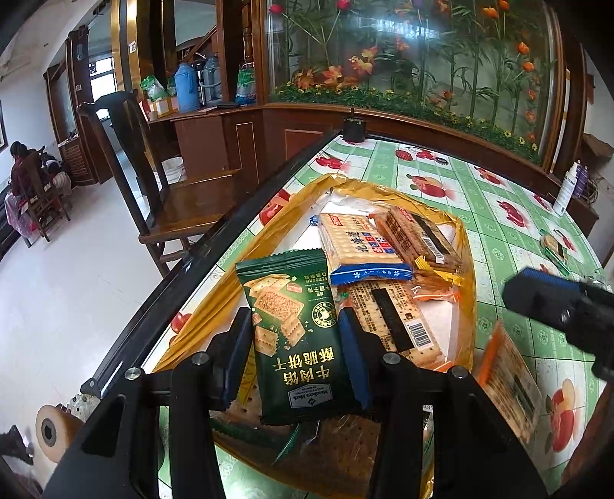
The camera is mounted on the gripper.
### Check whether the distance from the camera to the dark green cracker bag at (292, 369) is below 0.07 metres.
no

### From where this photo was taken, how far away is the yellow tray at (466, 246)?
about 19.7 centimetres

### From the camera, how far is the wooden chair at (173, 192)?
about 93.2 centimetres

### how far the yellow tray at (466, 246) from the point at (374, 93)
about 119.1 centimetres

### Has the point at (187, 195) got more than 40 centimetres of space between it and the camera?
yes

